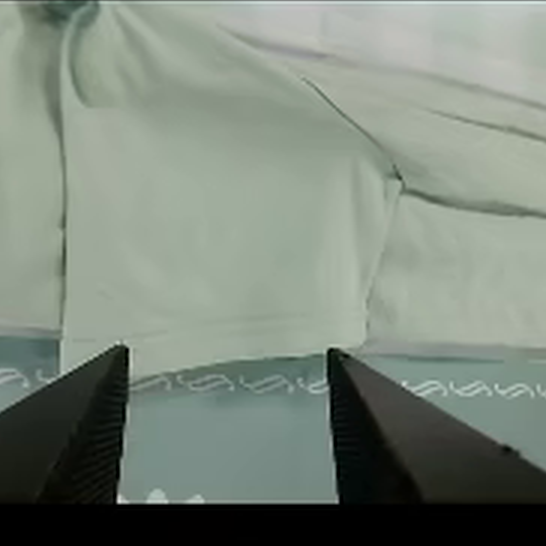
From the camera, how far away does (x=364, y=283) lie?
1.338ft

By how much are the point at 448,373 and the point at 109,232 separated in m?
0.216

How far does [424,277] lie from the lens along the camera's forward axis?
427mm

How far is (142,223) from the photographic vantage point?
35.2 cm

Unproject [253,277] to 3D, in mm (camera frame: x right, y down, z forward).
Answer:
(-10, 2, 377)

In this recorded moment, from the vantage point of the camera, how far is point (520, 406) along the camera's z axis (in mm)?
454

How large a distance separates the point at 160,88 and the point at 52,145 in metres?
0.063

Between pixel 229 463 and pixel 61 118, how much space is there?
189 mm

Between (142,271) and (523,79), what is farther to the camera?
(523,79)

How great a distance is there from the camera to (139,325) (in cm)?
34.9

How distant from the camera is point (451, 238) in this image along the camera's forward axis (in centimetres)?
43.7

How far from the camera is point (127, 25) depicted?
1.165 feet

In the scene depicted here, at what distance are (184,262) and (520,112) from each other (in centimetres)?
25.0

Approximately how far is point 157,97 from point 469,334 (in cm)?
23.0

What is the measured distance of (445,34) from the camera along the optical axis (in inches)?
17.55

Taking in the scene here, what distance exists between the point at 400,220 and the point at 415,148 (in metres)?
0.045

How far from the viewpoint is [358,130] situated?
0.412 m

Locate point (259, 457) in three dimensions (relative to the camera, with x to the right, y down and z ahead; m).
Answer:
(-0.007, 0.095, 0.373)

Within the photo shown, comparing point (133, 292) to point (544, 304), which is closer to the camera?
point (133, 292)

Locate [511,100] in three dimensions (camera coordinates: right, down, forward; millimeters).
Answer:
(152, -110, 466)
